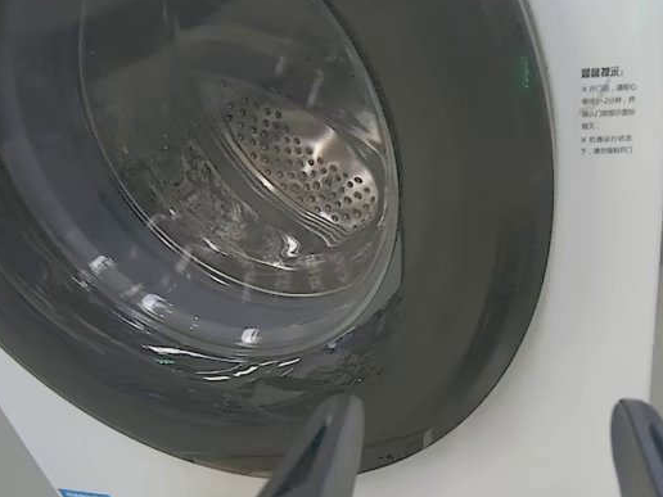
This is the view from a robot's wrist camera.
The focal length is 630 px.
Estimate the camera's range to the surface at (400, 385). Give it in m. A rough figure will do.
I'd estimate 0.41m.
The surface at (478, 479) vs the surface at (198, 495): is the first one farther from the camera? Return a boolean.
false
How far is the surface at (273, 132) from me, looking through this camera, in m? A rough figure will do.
Approximately 0.48m.
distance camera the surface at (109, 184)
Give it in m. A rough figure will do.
Around 0.55m.
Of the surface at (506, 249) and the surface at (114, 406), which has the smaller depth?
The surface at (506, 249) sits closer.
